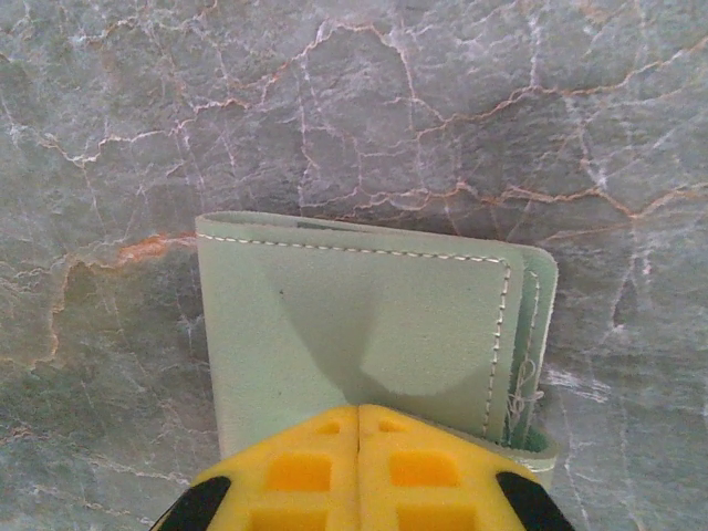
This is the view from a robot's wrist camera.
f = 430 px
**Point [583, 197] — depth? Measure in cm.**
Roughly 8.4 cm from the viewpoint.

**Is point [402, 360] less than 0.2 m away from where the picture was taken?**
Yep.

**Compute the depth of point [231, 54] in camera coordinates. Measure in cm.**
I'd estimate 10.0 cm.

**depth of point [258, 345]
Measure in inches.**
Maybe 3.9 in.

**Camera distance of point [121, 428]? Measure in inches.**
Estimated at 6.0 in.

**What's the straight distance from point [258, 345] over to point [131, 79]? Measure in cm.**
It comes to 7.6 cm.

